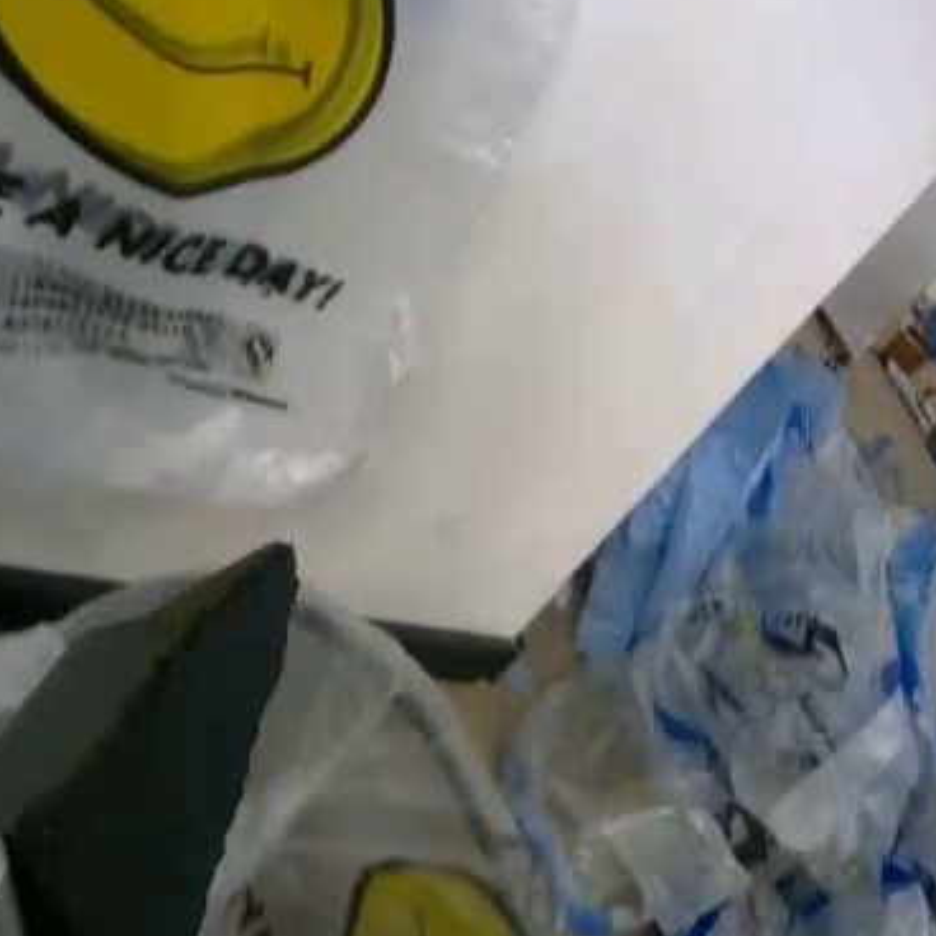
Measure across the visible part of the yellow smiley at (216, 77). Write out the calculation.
Actual span ≈ 13.5 cm
Edge pixels: (13, 77), (382, 77)
Span in the image = 382 - 13 = 369 px
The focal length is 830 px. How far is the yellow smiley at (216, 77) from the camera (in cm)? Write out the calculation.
Depth = focal length × actual span / span in the image = 830 × 13.5 / 369 = 30.4 cm
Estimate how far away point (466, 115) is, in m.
0.382
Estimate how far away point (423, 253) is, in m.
0.418
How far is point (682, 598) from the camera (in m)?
0.966
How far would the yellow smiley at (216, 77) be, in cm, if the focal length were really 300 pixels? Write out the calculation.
Depth = focal length × actual span / span in the image = 300 × 13.5 / 369 = 11.0 cm
